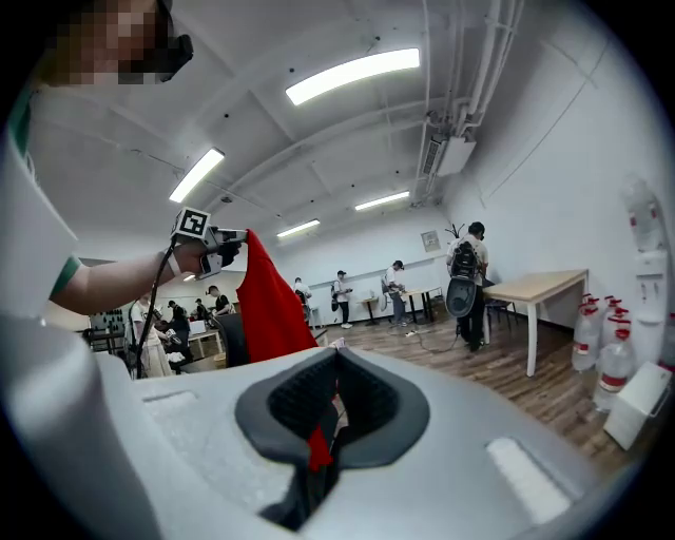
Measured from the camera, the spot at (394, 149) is 261 cm away.
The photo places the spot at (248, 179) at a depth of 267 cm.
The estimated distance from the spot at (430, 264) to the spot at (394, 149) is 320 cm.
